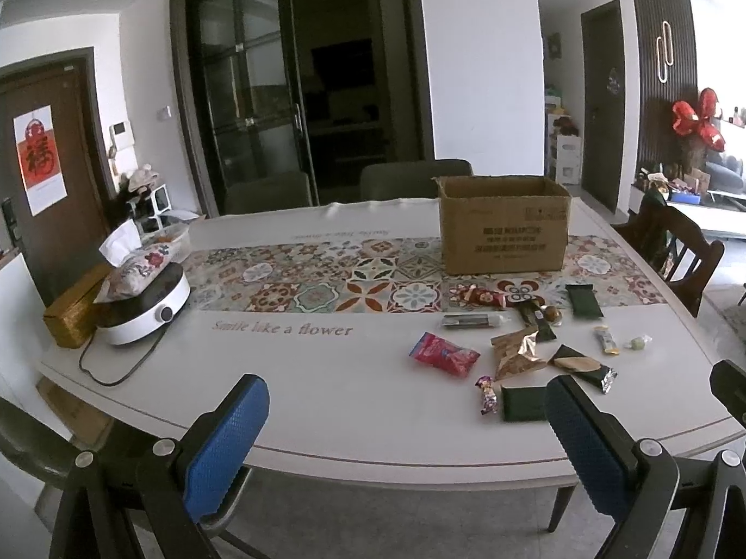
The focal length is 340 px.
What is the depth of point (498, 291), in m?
0.559
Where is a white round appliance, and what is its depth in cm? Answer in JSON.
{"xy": [143, 306], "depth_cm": 49.9}
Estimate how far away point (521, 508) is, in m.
0.805
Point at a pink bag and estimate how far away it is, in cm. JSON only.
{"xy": [443, 353], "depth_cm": 41.5}
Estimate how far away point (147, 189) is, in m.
1.669
